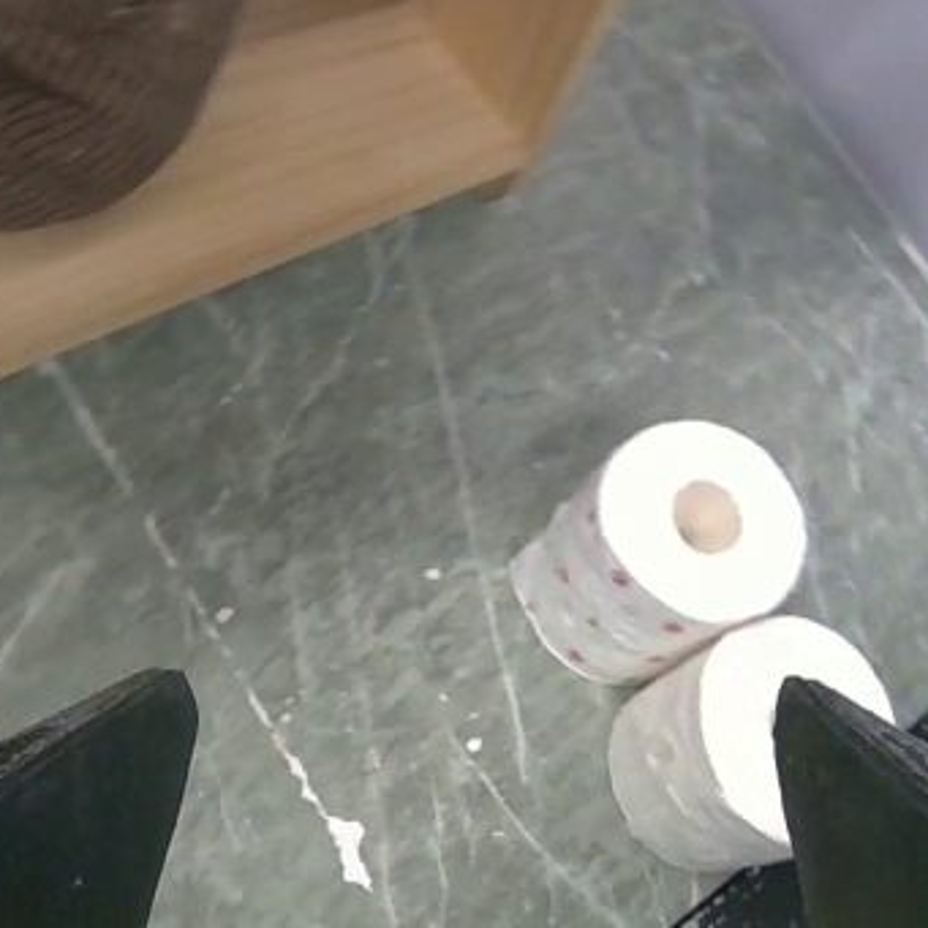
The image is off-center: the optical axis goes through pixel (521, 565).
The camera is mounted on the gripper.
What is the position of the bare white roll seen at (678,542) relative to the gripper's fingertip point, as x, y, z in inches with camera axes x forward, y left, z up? 13.7, -2.8, 1.1
